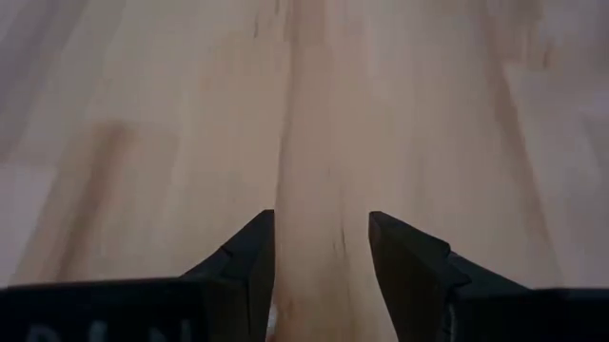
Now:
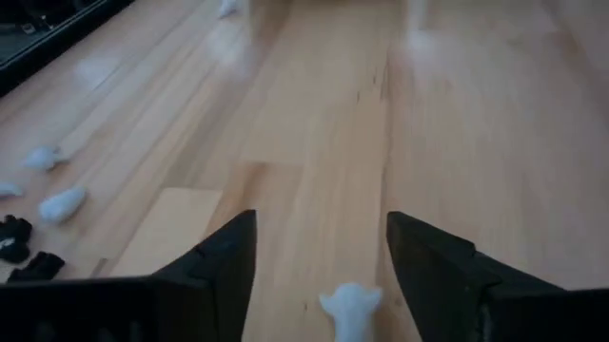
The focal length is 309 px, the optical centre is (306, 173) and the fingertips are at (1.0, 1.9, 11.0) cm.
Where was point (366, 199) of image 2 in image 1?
[260, 179]
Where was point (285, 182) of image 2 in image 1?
[155, 155]
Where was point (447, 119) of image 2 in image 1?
[355, 74]
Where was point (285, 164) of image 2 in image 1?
[154, 127]
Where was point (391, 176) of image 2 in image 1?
[290, 148]
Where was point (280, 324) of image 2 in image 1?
out of view
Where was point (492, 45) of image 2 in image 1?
out of view
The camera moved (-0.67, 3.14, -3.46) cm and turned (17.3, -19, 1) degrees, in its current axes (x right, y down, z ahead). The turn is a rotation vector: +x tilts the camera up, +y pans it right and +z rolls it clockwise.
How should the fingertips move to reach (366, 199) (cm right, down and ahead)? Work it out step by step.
Same point in image 1: (260, 179)
Lens distortion: small
Corrected for the turn = (260, 179) rotated by (-17.3, 19, -1) degrees = (366, 277)
Disparity in y = 277 - 199 = 78 px
Pixels from centre = 277 - 173 = 104 px
Depth = (focal length × move down - pixels from centre × move ahead) / disparity = (309 × 3.14 - 104 × (-3.46)) / 78 = (970.26 - (-359.84)) / 78 = 1330.1 / 78 = 17.1 cm
Right of the camera = (x - centre x) × depth / focal length = (366 - 306) × 17.1 / 309 = 3.3 cm
Down from the camera = (y - centre y) × depth / focal length = (199 - 173) × 17.1 / 309 = 1.4 cm
From the fingertips = (right, down, depth) - fingertips = (3.3, 1.4, 17.1) - (1.0, 1.9, 11.0) = (2.3, -0.5, 6.1) cm
Would the fingertips close on that exact spot? no
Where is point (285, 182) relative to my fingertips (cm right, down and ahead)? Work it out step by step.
Same point in image 1: (155, 155)
Lens distortion: small
Corrected for the turn = (155, 155) rotated by (-17.3, 19, -1) degrees = (267, 249)
Disparity in y = 249 - 182 = 67 px
Pixels from centre = 249 - 173 = 76 px
Depth = (focal length × move down - pixels from centre × move ahead) / disparity = (309 × 3.14 - 76 × (-3.46)) / 67 = (970.26 - (-262.96)) / 67 = 1233.22 / 67 = 18.4 cm
Right of the camera = (x - centre x) × depth / focal length = (285 - 306) × 18.4 / 309 = -1.3 cm
Down from the camera = (y - centre y) × depth / focal length = (182 - 173) × 18.4 / 309 = 0.5 cm
From the fingertips = (right, down, depth) - fingertips = (-1.3, 0.5, 18.4) - (1.0, 1.9, 11.0) = (-2.3, -1.4, 7.4) cm
Would the fingertips close on that exact spot? no
